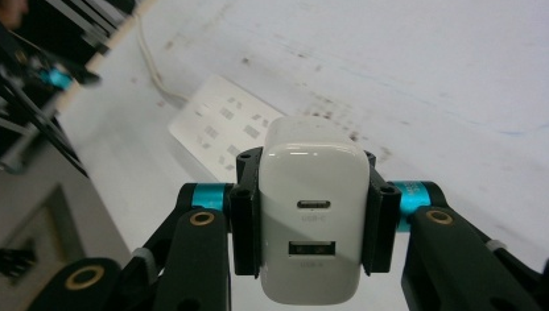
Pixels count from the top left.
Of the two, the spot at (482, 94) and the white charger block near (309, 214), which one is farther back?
The spot at (482, 94) is farther.
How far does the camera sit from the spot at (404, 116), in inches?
It's 9.8 in away.
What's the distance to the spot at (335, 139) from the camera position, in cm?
It's roughly 8.2 cm from the lens.
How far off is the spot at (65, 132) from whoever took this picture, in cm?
Around 47.9 cm.
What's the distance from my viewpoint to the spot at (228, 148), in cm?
Estimated at 27.9 cm.
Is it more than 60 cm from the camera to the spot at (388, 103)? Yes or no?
No
